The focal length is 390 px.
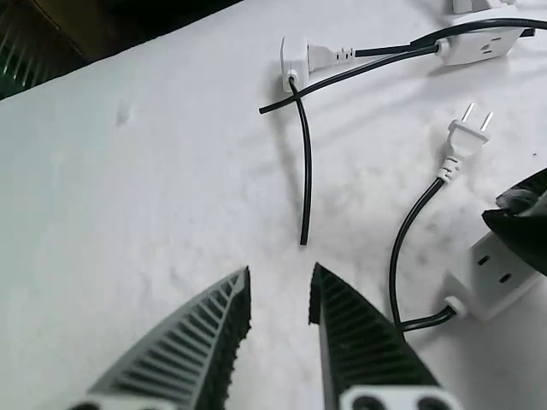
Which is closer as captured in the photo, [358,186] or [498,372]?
[498,372]

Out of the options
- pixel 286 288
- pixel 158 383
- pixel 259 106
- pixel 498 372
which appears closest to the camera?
pixel 158 383

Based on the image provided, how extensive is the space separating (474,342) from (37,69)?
774 mm

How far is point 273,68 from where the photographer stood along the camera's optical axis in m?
0.286

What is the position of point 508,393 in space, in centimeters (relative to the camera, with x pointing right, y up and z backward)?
(10.3, -8.2, -16.4)

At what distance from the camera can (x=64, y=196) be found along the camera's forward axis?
0.931 ft

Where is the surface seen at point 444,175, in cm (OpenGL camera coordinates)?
(9.8, 1.4, -21.3)

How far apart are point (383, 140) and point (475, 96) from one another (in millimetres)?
60

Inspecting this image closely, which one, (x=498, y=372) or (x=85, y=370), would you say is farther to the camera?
(x=85, y=370)

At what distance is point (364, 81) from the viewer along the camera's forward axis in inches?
10.19

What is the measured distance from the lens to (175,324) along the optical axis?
10.3cm

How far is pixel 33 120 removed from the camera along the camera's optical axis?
0.336 metres

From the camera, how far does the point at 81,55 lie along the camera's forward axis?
28.18 inches

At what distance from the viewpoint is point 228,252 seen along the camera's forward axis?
22.8cm

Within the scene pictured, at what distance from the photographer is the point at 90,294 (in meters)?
0.239

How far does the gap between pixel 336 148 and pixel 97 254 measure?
0.547 ft

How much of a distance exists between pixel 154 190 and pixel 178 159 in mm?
27
